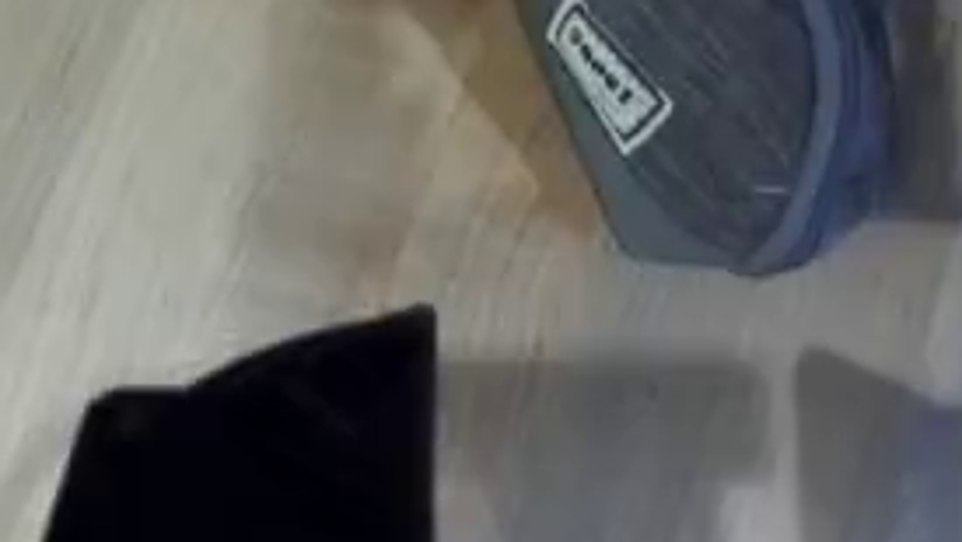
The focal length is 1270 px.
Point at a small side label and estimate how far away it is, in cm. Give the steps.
Location: (631, 106)
Edges: (554, 20), (653, 134)
Size in the image = sqrt((653 - 554)^2 + (134 - 20)^2) = 151 px
Real size: about 3.7 cm
Depth = focal length * real size / size in the image = 1270 * 3.7 / 151 = 31.1 cm
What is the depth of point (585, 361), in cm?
33.0
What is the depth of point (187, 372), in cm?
32.8
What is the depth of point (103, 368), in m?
0.328
